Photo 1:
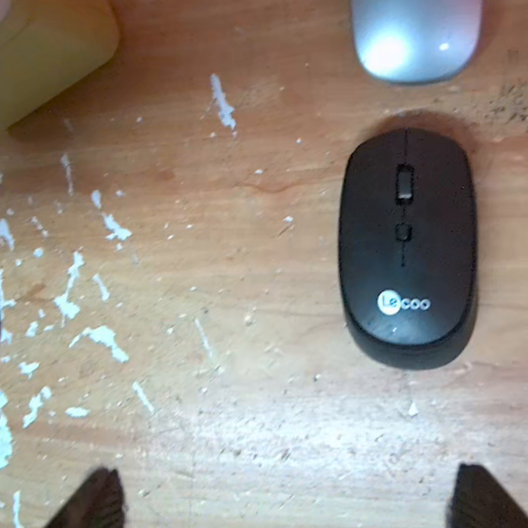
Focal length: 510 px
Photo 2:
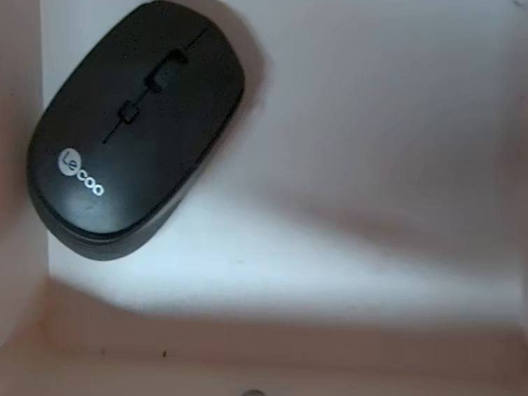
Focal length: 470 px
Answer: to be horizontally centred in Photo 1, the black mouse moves left.
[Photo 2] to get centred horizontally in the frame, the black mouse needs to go right.
